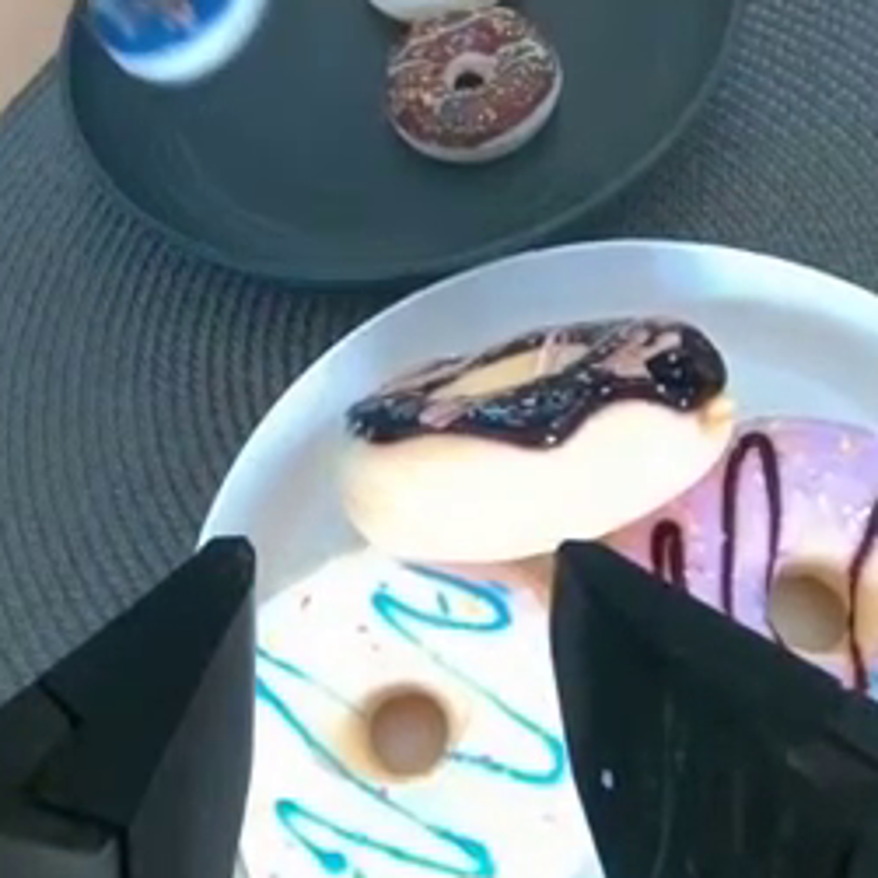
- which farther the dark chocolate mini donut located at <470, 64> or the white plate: The dark chocolate mini donut
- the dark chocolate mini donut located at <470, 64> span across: 46 millimeters
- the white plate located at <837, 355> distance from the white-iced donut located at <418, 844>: 146 millimeters
